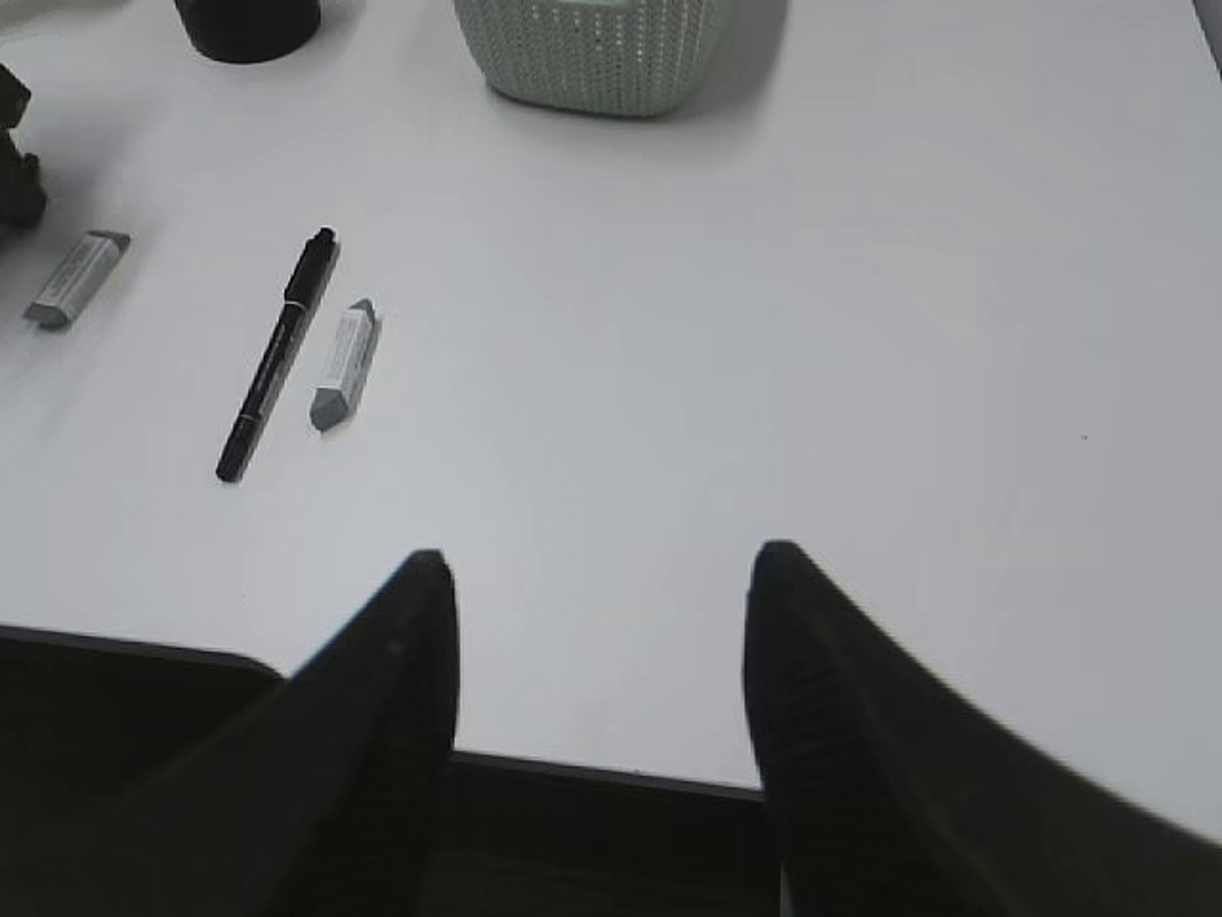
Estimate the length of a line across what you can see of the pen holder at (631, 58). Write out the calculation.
Actual size ~ 12.3 cm
Edges: (474, 58), (709, 58)
Size in pixels = 709 - 474 = 235 px
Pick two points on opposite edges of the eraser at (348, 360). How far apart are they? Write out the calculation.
Actual size ~ 6.4 cm
Edges: (325, 430), (369, 300)
Size in pixels = sqrt((369 - 325)**2 + (430 - 300)**2) = 137 px
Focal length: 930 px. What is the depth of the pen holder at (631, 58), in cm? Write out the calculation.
Distance from the camera = focal length * actual size / size in pixels = 930 * 12.3 / 235 = 48.7 cm
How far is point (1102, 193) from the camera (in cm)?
47.3
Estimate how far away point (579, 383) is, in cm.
41.2
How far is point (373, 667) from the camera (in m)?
0.088
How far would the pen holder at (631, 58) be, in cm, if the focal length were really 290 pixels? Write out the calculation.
Distance from the camera = focal length * actual size / size in pixels = 290 * 12.3 / 235 = 15.2 cm
